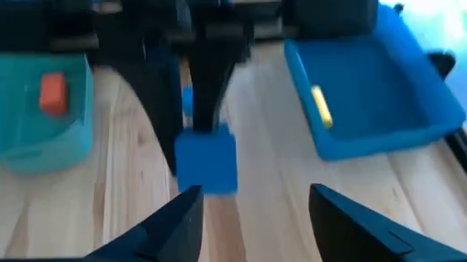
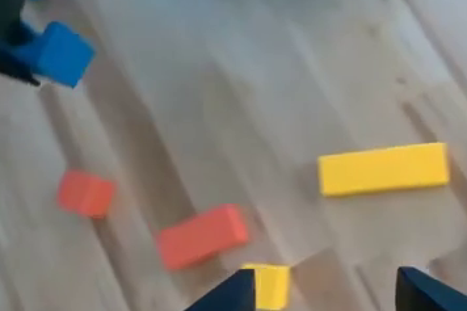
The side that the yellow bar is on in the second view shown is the right.
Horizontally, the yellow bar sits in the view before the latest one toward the right.
